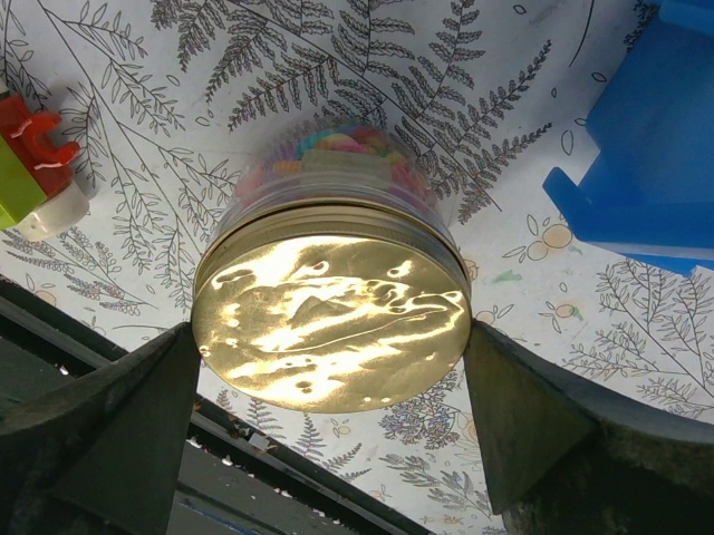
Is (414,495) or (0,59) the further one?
(414,495)

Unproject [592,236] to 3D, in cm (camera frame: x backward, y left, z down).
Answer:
(-13.5, -6.4, -0.8)

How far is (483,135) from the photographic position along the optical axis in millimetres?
180

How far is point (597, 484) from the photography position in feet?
0.239

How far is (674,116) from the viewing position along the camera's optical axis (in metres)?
0.129

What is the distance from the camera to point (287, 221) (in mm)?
124

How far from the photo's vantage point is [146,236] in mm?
205

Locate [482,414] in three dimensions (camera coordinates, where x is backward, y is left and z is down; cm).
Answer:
(-12.9, -3.3, 3.9)

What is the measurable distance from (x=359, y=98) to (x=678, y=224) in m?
0.107

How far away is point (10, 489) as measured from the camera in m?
0.059

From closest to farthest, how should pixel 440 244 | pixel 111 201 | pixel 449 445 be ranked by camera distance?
pixel 440 244 < pixel 111 201 < pixel 449 445

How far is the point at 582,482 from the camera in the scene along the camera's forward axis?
77 mm

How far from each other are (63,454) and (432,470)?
274 mm

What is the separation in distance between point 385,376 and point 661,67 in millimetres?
120

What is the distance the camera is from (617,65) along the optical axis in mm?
166

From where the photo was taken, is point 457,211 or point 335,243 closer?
point 335,243

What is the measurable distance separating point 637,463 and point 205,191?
0.172 m

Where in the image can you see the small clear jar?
(248, 185)
